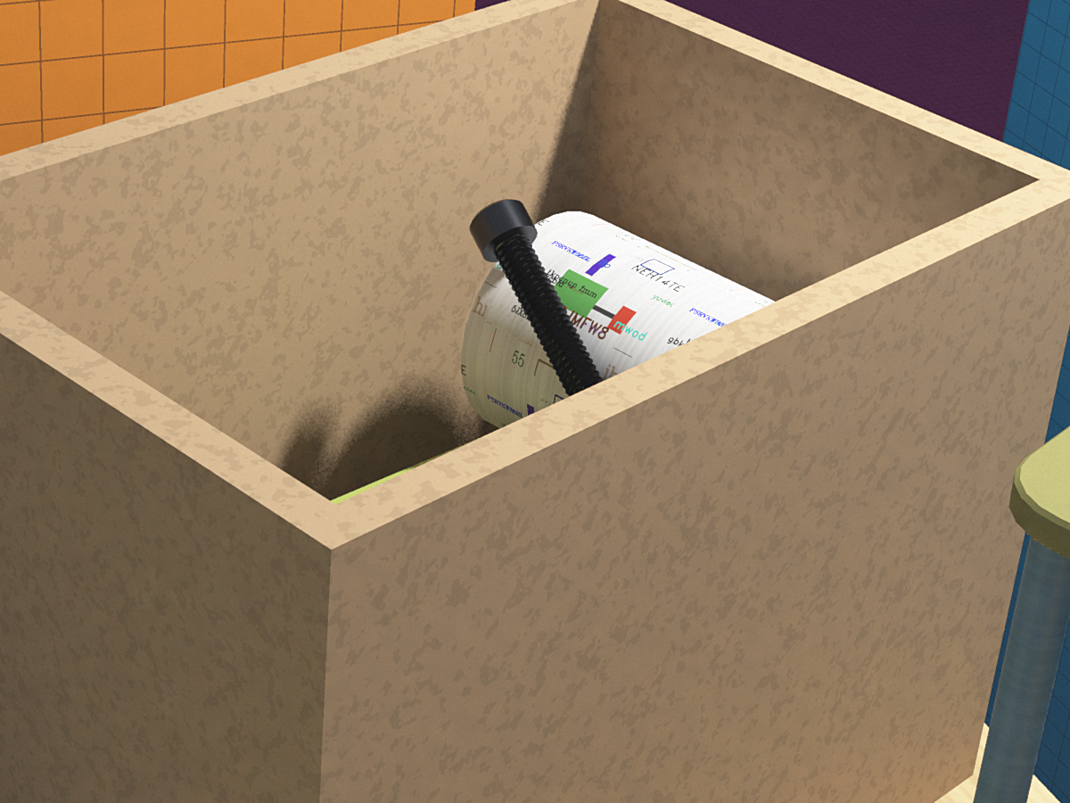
### Camera-to-surface at <510, 777> range?
62.8 cm

### Estimate the camera's range to the surface at <827, 758>.
75.6 cm

### The bolt at <534, 290> is how far from the camera?
75.8 cm

### Tell me how far it is between the surface at <571, 386> and the bolt at <534, 290>.
3.3 cm

### Which one is more in the foreground, the surface at <136, 107> or the surface at <720, 58>?
the surface at <720, 58>

### Check: the surface at <477, 421> nearer than 59 cm to camera?
no

